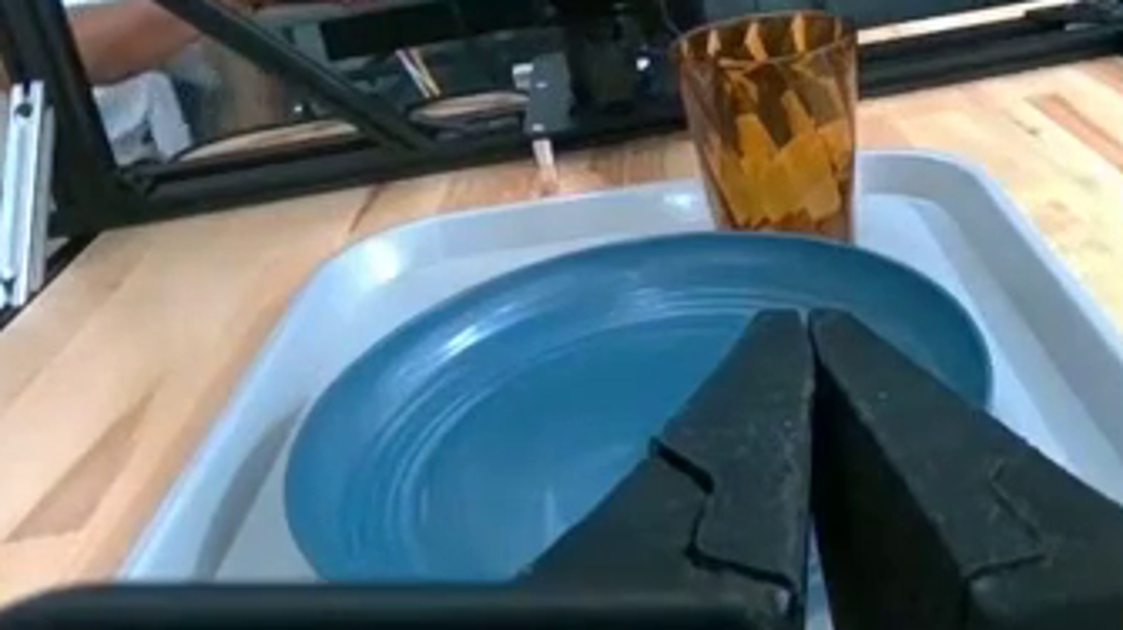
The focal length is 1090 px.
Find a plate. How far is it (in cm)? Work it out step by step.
Pixel: (494, 413)
Edge pixels: (286, 507), (918, 275)
Size in the image = √((918 − 286)² + (507 − 275)²) = 673 px
Real size ≈ 23.7 cm
Depth = focal length × real size ÷ size in the image = 1090 × 23.7 ÷ 673 = 38.4 cm
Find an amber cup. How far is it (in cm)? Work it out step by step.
Pixel: (762, 65)
Edge pixels: (688, 127), (853, 127)
Size in the image = 853 − 688 = 165 px
Real size ≈ 7.5 cm
Depth = focal length × real size ÷ size in the image = 1090 × 7.5 ÷ 165 = 49.5 cm
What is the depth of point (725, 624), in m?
0.034
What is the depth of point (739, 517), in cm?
6.4
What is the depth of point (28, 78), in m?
0.680
